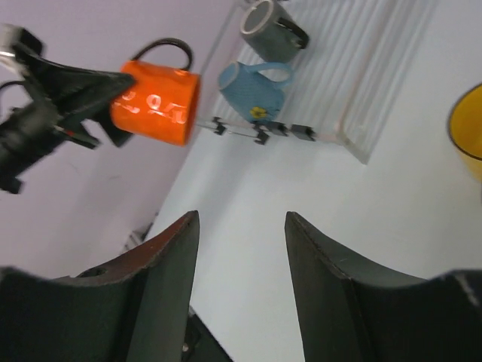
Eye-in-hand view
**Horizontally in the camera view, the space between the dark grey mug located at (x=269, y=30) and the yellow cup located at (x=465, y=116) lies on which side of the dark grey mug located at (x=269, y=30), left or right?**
right

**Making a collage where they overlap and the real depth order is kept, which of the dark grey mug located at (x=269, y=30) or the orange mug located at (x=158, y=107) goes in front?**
the orange mug

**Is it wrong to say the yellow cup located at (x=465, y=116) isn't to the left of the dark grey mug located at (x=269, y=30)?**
no

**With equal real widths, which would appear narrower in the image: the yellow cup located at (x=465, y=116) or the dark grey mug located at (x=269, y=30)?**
the dark grey mug

